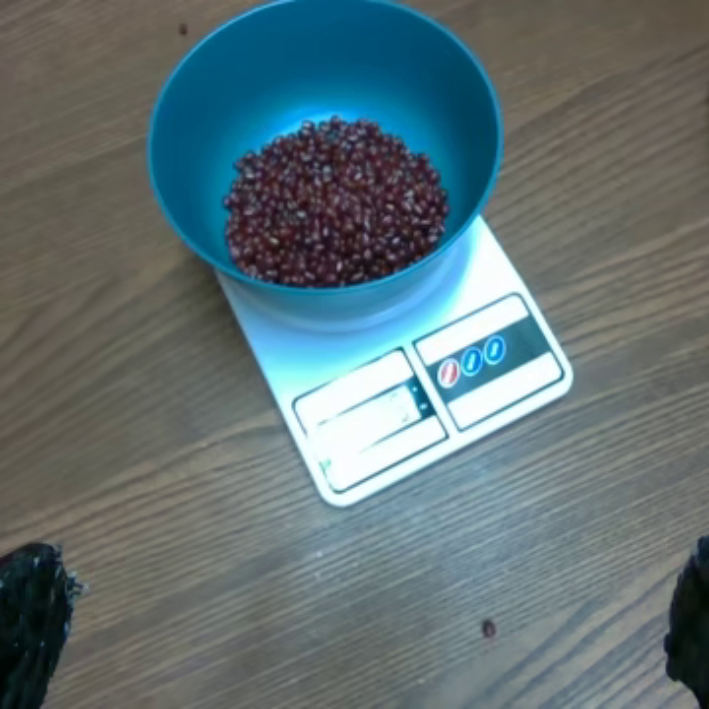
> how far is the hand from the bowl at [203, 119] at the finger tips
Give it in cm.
30 cm.
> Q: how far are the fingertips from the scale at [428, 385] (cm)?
25 cm.
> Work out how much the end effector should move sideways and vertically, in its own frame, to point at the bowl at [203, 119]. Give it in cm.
Left 9 cm, then up 4 cm.
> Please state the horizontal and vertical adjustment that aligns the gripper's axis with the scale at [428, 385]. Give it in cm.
Right 3 cm, then down 9 cm.
